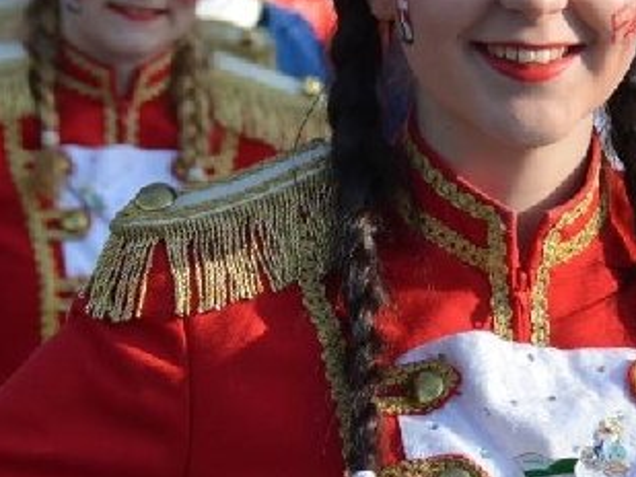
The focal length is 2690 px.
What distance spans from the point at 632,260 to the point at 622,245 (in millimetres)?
21

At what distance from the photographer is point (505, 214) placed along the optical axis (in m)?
2.66

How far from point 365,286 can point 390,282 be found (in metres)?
0.10

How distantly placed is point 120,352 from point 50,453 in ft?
0.38

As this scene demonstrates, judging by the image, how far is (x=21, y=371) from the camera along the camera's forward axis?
257 cm

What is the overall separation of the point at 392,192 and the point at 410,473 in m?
0.31

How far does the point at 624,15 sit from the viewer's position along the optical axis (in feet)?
8.30

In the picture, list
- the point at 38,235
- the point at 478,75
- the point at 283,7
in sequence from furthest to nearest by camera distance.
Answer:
the point at 283,7, the point at 38,235, the point at 478,75

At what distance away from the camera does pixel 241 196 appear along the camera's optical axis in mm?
2681

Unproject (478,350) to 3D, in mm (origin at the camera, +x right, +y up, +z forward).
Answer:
(155, -109, 2597)

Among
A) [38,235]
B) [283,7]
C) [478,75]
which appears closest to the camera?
[478,75]

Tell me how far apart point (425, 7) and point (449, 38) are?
0.12ft

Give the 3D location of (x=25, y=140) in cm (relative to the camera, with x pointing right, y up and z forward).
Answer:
(-49, 16, 456)

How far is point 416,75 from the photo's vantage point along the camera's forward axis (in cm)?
262

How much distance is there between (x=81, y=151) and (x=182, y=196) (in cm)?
191

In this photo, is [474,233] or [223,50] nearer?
[474,233]

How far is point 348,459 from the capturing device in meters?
2.51

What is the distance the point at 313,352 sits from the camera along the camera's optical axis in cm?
259

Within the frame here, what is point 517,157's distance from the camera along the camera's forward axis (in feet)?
8.76

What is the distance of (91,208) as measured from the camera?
4.50m

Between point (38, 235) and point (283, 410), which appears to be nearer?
point (283, 410)

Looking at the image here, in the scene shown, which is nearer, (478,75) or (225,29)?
(478,75)

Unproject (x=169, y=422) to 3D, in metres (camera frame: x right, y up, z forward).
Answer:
(-0.14, -0.17, 2.51)
